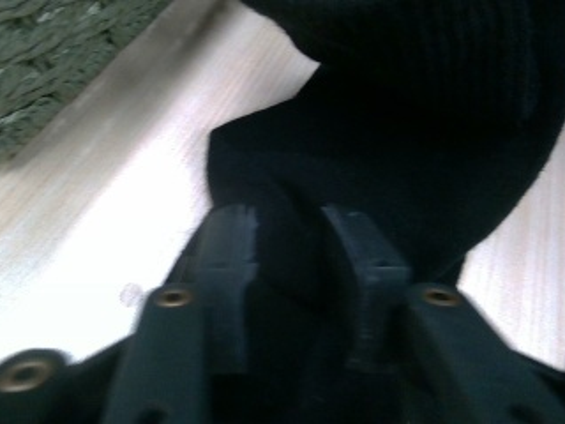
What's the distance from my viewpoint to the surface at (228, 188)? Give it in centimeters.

About 10.5cm from the camera.

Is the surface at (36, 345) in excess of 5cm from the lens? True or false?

true

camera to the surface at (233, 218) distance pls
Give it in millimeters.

Around 91mm.

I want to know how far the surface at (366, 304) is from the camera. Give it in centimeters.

7.4cm or so.

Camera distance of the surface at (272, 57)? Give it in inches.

The depth is 6.1in.

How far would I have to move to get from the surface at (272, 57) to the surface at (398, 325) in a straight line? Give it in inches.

Estimated: 4.7in.

